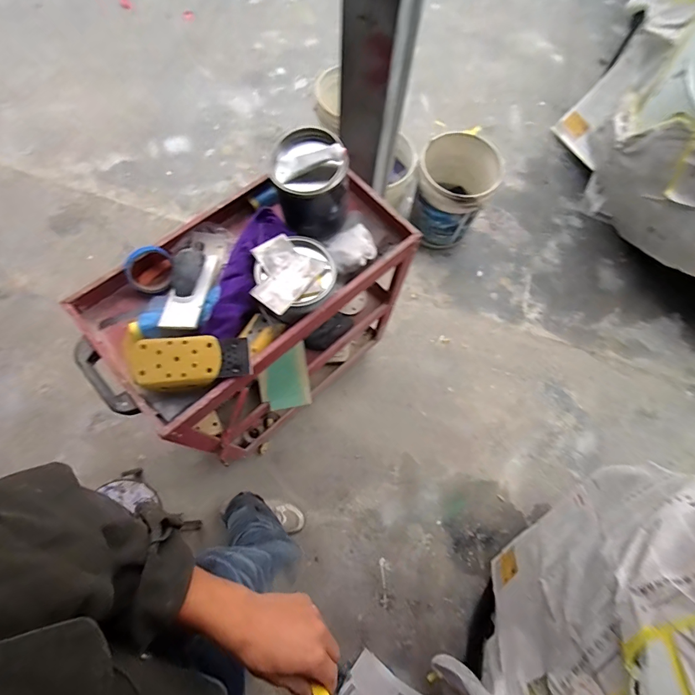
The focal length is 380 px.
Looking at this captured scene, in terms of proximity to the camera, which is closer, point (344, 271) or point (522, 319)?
point (344, 271)

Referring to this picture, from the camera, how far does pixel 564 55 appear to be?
2.084 meters

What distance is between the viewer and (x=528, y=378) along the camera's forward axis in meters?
1.478

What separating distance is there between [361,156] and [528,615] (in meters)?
1.132

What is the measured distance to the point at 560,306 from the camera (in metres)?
1.603

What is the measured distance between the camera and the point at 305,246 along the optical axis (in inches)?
31.26

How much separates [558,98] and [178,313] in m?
2.275

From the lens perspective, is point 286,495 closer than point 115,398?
No

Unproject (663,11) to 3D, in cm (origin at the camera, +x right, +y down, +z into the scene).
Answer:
(106.3, -113.0, 129.5)

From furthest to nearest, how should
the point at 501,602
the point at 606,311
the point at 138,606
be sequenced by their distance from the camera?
1. the point at 606,311
2. the point at 501,602
3. the point at 138,606

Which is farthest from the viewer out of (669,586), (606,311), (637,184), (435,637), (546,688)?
(606,311)

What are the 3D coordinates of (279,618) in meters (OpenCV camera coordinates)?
(-0.070, 0.279, 0.396)

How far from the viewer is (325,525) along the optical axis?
1318 millimetres

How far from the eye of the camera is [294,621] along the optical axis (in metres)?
0.399

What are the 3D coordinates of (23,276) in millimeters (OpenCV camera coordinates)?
(-1315, -289, 1560)

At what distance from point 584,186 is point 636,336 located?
2.442 feet

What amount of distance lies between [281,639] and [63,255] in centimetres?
187.0

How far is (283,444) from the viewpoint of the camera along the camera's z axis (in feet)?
4.553

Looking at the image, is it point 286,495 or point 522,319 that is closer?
point 286,495

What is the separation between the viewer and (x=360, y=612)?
1.203 meters

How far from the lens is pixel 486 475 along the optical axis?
1.348 meters

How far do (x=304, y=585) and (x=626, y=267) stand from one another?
1.801 m

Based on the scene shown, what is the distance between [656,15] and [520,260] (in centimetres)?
89.0
